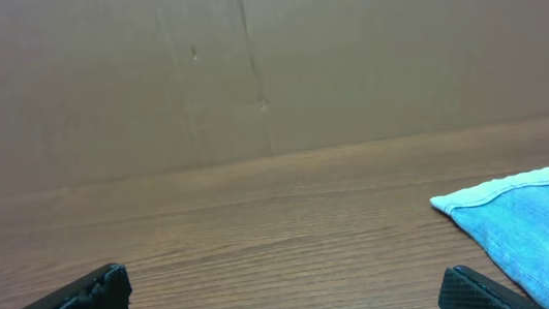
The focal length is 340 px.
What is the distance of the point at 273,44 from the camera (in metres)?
0.58

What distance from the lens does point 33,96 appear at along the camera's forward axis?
65.1cm

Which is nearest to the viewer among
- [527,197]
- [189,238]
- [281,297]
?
[281,297]

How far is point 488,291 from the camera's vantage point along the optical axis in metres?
0.07

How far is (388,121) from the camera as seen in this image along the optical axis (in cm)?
60.8

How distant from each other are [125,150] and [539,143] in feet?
2.37

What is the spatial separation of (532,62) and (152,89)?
2.184 ft

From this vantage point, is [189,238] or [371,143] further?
[371,143]

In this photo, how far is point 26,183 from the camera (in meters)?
0.73

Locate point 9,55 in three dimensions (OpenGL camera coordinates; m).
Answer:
(-0.482, 0.181, -0.624)

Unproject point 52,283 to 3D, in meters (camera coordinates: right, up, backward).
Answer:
(-0.282, -0.164, -0.428)

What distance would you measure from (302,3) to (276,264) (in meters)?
0.41

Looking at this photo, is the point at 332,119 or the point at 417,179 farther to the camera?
the point at 332,119

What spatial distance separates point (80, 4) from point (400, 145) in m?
0.60

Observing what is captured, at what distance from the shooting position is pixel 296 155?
632 mm

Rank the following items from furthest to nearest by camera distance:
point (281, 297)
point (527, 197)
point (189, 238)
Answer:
point (189, 238) → point (527, 197) → point (281, 297)

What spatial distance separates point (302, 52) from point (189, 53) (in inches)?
7.77

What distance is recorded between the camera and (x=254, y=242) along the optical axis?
0.42m

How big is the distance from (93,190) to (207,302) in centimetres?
45.7

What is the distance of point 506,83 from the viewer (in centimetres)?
56.6

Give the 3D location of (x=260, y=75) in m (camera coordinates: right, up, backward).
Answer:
(-0.025, 0.139, -0.599)

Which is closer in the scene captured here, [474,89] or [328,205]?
[328,205]

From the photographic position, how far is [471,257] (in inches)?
12.65
